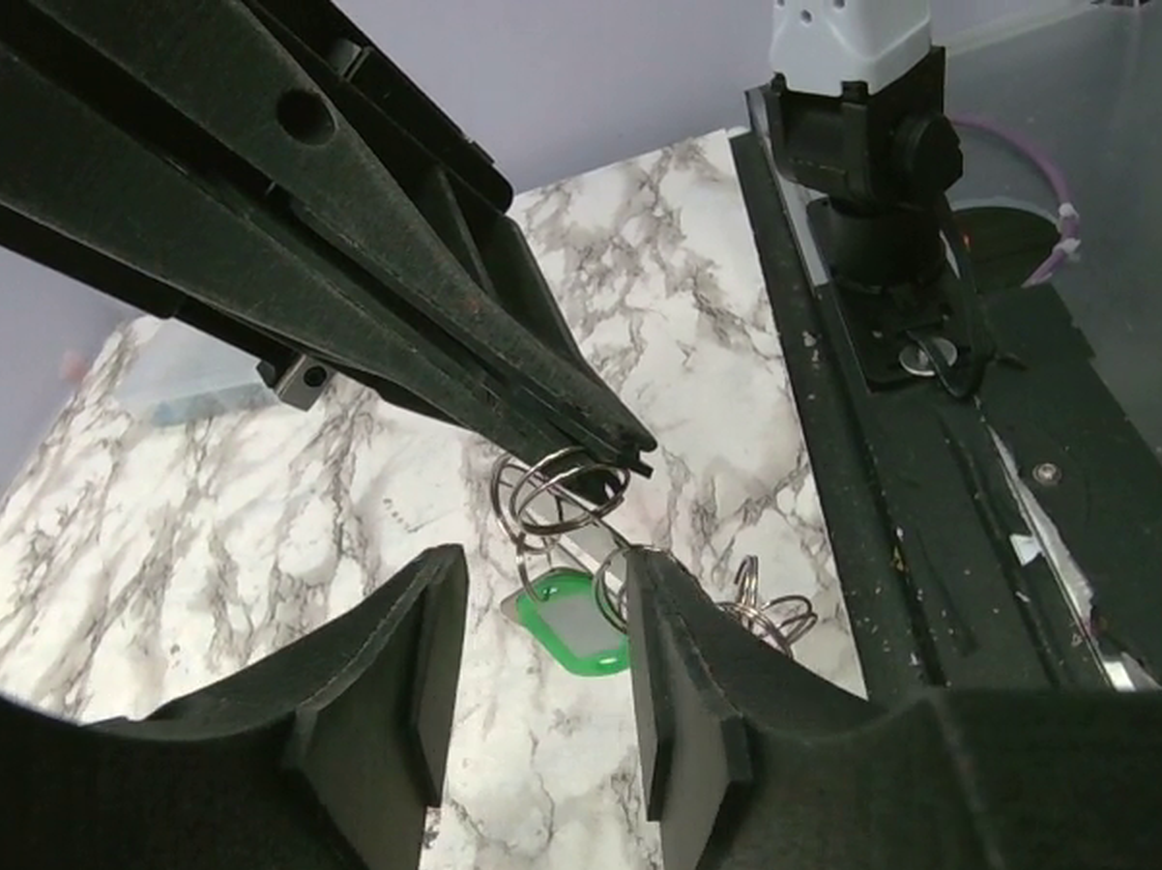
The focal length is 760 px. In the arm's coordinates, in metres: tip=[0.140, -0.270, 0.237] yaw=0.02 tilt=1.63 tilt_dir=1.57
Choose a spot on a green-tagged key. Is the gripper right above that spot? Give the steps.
Green-tagged key: at (565, 619)
Going straight down, the gripper lands at: (572, 609)
Gap right in the image ≈ -0.003 m
Gap up in the image ≈ 0.001 m
Image right, in the arm's axes = (cos(yaw), sin(yaw)) = (cos(0.02), sin(0.02)) = (1.000, 0.020)
Image up, in the arm's axes = (-sin(yaw), cos(yaw)) = (-0.020, 1.000)
Move = gap right × image right + gap up × image up = -0.003 × (1.000, 0.020) + 0.001 × (-0.020, 1.000) = (-0.003, 0.001) m
Goal = tip + move = (0.140, -0.270) + (-0.003, 0.001) = (0.137, -0.269) m
Length of the move = √((-0.003)² + 0.001²) = 0.003 m
Lined up (within 0.02 m)? 0.003 < 0.02, so yes
